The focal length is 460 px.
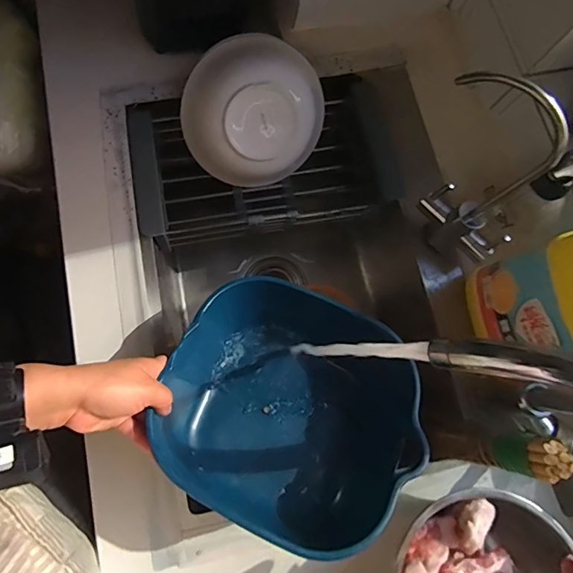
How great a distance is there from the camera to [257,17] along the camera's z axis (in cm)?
62.4

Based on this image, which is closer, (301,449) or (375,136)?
(301,449)

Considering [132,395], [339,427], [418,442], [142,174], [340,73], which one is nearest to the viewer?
[132,395]

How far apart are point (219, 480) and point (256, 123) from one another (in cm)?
44.3

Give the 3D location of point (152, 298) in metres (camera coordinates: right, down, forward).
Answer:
(-0.177, 0.015, 0.592)

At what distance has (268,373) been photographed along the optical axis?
0.571m

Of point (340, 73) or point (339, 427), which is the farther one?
point (340, 73)

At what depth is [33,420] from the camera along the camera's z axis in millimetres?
370

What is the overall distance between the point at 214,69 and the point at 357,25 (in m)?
0.222

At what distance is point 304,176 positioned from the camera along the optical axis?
72.4 centimetres

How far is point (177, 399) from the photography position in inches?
19.46

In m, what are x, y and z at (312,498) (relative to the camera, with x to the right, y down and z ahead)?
(0.025, 0.219, 0.506)

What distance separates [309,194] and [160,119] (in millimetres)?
256

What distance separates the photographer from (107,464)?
0.551 meters

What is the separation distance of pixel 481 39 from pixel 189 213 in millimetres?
526

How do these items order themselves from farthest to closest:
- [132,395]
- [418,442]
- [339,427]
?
[339,427], [418,442], [132,395]

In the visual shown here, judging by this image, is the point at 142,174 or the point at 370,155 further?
the point at 370,155

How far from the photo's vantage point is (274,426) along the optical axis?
1.763 ft

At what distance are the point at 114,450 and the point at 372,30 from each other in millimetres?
677

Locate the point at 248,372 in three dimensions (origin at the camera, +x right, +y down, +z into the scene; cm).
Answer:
(-4.9, 10.4, 57.0)

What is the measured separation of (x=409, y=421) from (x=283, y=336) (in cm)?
17.5

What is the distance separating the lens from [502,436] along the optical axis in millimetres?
527

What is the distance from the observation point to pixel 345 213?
0.701 meters
